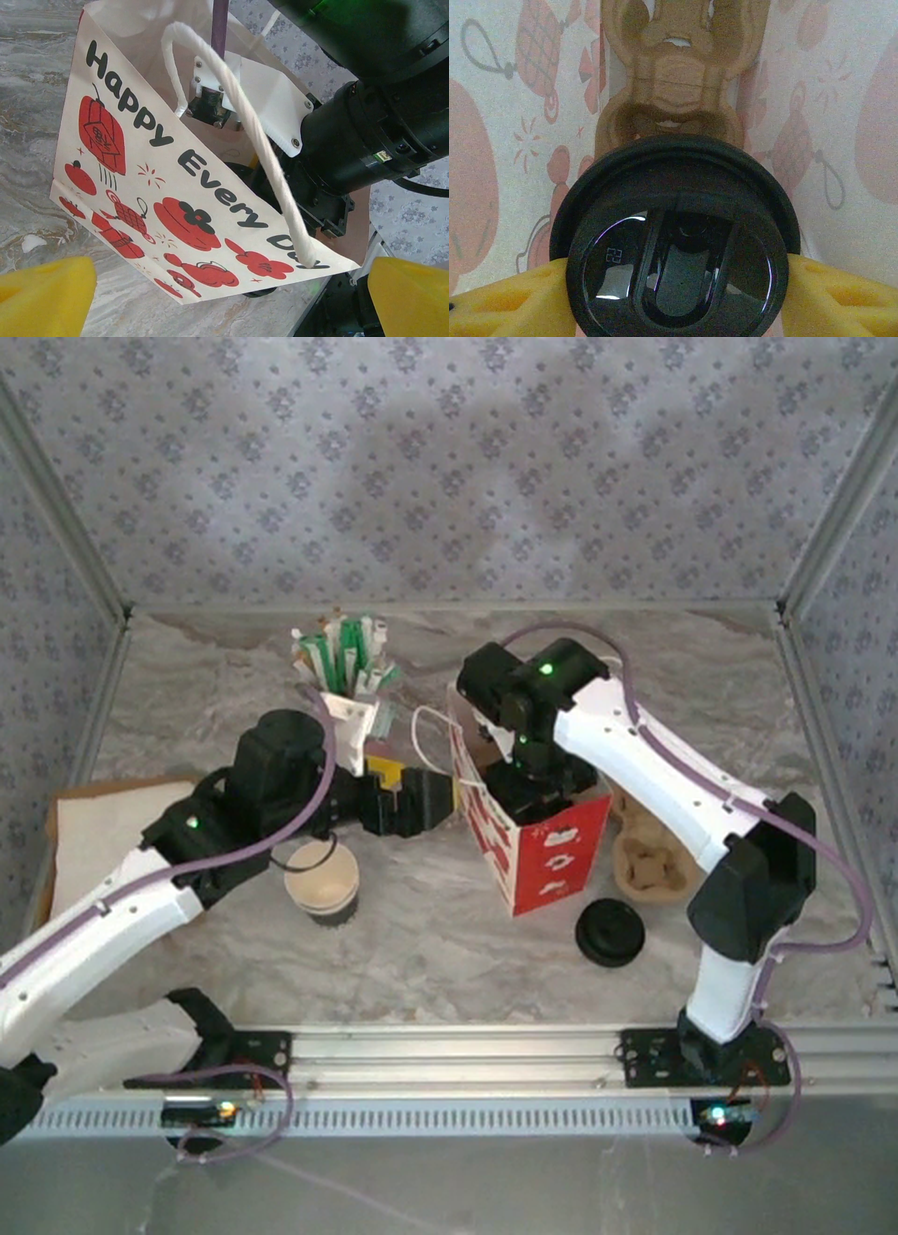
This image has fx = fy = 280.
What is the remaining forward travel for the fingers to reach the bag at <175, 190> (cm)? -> approx. 9.6 cm
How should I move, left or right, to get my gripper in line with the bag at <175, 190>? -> left
